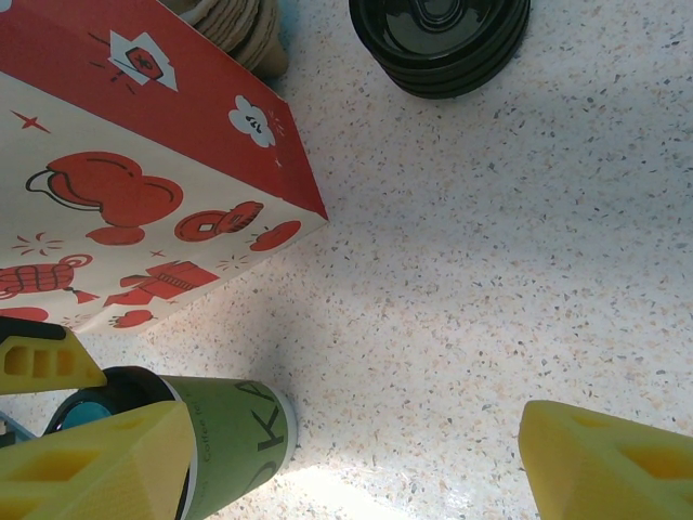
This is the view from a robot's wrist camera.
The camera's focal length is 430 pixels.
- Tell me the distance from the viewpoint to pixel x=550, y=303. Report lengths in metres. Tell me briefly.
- In camera coordinates, pixel x=550, y=303 has a depth of 0.216 metres.
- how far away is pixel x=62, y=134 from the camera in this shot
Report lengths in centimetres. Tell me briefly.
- The camera is separated from pixel x=62, y=134 by 15.3 centimetres.
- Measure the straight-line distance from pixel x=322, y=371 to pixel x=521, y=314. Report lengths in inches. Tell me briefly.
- The actual distance between pixel x=322, y=371 and pixel x=521, y=314 is close to 5.0 inches.
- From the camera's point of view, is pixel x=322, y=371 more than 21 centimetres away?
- Yes
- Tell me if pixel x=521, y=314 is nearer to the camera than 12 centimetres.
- No
